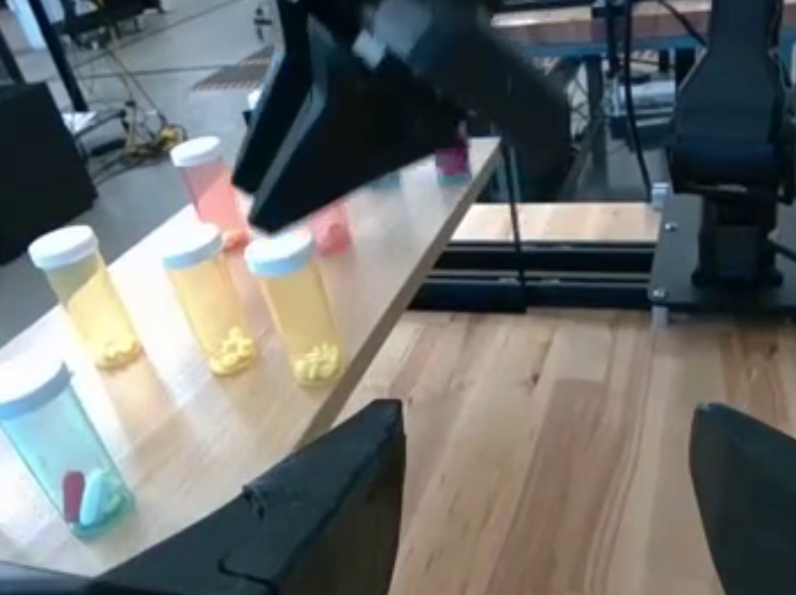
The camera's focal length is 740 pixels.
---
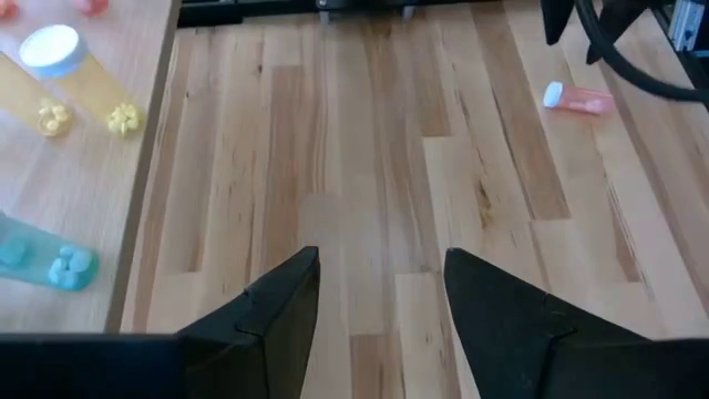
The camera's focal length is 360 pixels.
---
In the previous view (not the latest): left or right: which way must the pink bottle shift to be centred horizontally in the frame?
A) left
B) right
B) right

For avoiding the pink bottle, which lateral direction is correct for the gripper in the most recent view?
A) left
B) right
A) left

